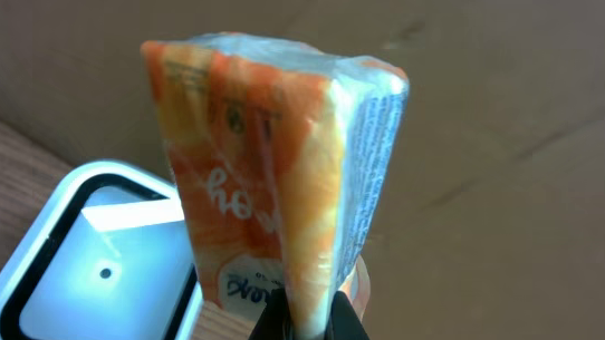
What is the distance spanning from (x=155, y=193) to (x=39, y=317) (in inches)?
2.79

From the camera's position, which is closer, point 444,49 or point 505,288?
point 444,49

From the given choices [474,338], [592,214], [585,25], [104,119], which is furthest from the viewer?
[474,338]

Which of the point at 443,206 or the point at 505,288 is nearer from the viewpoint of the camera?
the point at 443,206

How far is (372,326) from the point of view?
0.334 metres

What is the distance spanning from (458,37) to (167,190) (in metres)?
0.164

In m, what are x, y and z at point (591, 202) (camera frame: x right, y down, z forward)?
(0.171, 0.019, 0.206)

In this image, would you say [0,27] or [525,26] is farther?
[0,27]

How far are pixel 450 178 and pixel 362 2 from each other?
0.376 feet

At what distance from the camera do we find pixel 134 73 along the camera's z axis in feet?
0.711

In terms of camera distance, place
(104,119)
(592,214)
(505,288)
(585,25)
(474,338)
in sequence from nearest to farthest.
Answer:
(585,25) < (592,214) < (104,119) < (505,288) < (474,338)

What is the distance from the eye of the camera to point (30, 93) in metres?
0.242

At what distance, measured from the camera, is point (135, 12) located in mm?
194

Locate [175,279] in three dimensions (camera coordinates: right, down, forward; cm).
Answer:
(-6.5, 5.6, 18.7)

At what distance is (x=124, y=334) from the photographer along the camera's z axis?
167 millimetres

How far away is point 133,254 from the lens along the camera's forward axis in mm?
178

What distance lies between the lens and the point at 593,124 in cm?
17.9

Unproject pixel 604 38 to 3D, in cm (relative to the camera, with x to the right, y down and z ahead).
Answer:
(13.4, -5.8, 15.5)

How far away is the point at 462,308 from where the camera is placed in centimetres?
29.2

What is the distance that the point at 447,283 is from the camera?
27.6 centimetres

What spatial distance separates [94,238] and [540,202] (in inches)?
9.68

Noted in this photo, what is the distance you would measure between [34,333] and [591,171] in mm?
282

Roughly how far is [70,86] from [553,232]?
0.321 metres
